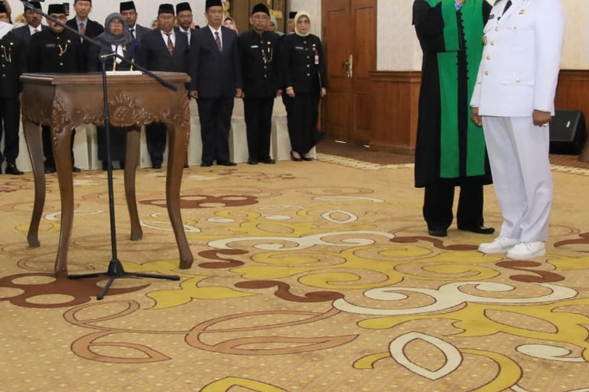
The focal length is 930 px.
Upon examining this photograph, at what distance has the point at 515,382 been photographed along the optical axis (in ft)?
9.10

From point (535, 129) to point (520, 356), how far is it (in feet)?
5.72

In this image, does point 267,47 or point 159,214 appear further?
point 267,47

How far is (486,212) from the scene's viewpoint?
6037mm

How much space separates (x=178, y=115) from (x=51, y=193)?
9.98 feet

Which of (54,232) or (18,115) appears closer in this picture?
(54,232)

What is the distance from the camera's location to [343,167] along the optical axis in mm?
8795

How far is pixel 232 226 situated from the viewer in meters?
5.58

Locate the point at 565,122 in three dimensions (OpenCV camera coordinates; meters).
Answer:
(2.76, -0.75, 9.71)

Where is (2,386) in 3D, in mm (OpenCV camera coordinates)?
(-863, 564, 2731)

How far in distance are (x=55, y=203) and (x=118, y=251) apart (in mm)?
1905

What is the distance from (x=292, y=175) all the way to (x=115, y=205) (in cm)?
221

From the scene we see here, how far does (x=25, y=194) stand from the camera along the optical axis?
701 cm

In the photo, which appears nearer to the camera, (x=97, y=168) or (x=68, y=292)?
(x=68, y=292)

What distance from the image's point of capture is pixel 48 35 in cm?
851

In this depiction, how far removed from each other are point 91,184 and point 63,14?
2043 millimetres

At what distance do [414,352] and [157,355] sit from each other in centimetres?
83

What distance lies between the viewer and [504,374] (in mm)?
2842

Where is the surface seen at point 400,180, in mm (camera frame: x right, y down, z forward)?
(866, -130, 7695)

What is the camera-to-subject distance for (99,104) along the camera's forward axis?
159 inches

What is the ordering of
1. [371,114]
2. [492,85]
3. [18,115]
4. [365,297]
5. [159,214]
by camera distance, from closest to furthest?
[365,297], [492,85], [159,214], [18,115], [371,114]

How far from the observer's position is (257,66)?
934cm

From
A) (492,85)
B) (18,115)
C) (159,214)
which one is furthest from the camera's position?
(18,115)
